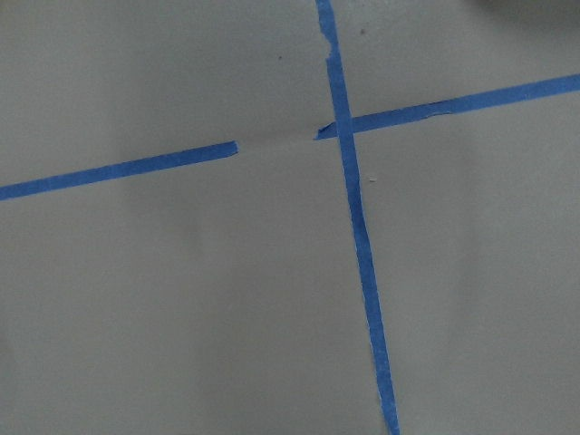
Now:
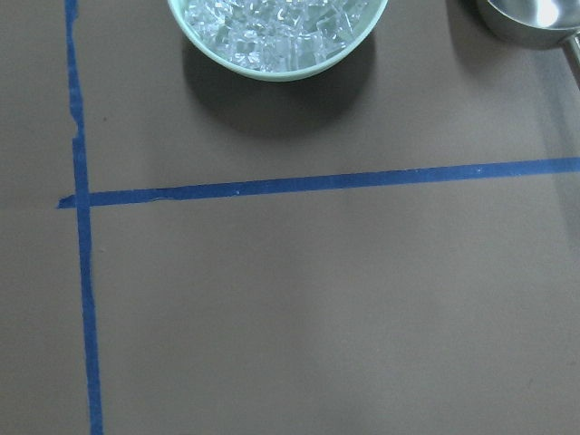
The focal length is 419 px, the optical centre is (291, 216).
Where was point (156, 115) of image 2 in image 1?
[421, 19]
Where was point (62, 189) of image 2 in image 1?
[321, 118]
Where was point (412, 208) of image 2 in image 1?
out of view
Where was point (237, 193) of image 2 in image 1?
[527, 97]
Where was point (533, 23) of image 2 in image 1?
out of view
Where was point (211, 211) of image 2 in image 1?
[497, 122]
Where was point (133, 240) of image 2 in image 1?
[407, 165]
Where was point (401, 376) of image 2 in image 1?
out of view
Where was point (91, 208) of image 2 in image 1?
[356, 135]
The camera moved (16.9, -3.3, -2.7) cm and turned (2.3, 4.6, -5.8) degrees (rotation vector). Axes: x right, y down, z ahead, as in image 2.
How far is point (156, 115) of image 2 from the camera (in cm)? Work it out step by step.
Same point in image 1: (421, 19)
Lens distortion: small
Without the rotation = (421, 19) rotated by (-2.3, -4.6, 5.8) degrees = (401, 55)
Parallax in x = 401 - 156 = 245 px
Pixels from centre = 401 - 291 = 110 px
Depth = (focal length * move right - pixels from centre * move ahead) / parallax = (419 * 16.9 - 110 * (-2.7)) / 245 = (7081.1 - (-297)) / 245 = 7378.1 / 245 = 30.1 cm
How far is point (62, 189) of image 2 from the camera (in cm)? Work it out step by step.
Same point in image 1: (321, 118)
Lens distortion: small
Without the rotation = (321, 118) rotated by (-2.3, -4.6, 5.8) degrees = (296, 138)
Parallax in x = 296 - 62 = 234 px
Pixels from centre = 296 - 291 = 5 px
Depth = (focal length * move right - pixels from centre * move ahead) / parallax = (419 * 16.9 - 5 * (-2.7)) / 234 = (7081.1 - (-13.5)) / 234 = 7094.6 / 234 = 30.3 cm
